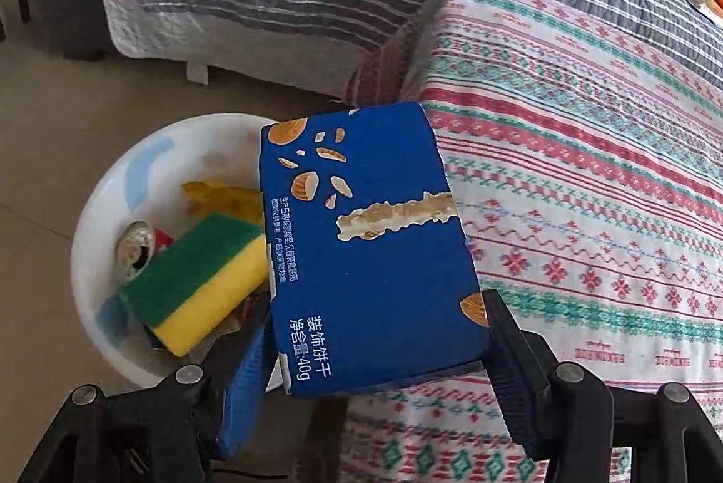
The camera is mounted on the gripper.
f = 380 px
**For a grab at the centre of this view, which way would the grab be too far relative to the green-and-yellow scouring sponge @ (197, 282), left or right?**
right

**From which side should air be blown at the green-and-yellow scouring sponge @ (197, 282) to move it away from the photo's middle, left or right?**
right

